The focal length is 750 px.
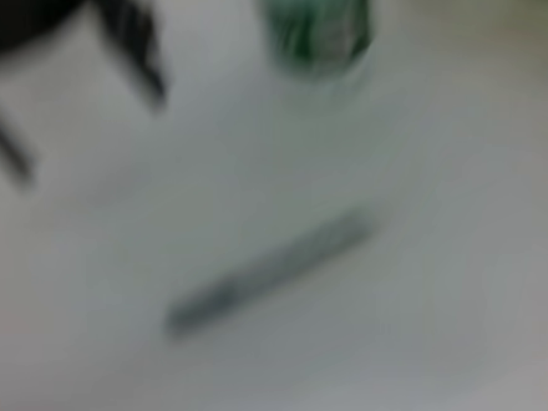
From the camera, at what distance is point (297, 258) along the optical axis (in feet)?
1.207

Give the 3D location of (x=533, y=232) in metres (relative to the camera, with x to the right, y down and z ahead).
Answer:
(0.128, 0.013, 0.369)

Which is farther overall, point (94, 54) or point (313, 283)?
point (94, 54)

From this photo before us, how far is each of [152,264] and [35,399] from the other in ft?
0.271

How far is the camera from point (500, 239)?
0.369 m

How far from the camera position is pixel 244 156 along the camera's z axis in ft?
1.342

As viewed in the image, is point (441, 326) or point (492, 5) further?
point (492, 5)

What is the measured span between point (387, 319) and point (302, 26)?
0.488ft

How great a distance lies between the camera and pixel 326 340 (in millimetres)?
352

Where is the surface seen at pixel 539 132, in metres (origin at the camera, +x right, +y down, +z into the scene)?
(0.141, -0.038, 0.398)

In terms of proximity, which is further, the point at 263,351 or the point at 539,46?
the point at 539,46

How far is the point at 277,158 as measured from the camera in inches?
15.98

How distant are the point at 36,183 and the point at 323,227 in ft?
0.518

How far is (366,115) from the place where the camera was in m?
0.415

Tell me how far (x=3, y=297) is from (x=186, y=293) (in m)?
0.092

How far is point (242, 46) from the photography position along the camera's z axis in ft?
1.475

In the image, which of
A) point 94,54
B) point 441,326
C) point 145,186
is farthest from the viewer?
point 94,54

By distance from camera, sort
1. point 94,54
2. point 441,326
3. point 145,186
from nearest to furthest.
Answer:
1. point 441,326
2. point 145,186
3. point 94,54

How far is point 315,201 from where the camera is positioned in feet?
1.280

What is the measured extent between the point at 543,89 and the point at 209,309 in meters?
0.217

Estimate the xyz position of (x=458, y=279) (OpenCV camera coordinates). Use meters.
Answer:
(0.089, 0.036, 0.360)

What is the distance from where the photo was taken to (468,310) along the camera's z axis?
35.2 cm

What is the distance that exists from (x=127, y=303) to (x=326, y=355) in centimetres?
10.2
